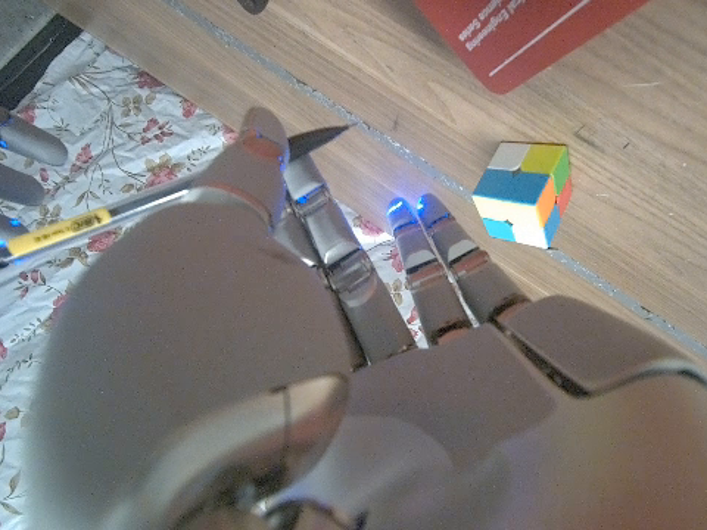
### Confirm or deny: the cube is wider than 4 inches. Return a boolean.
false

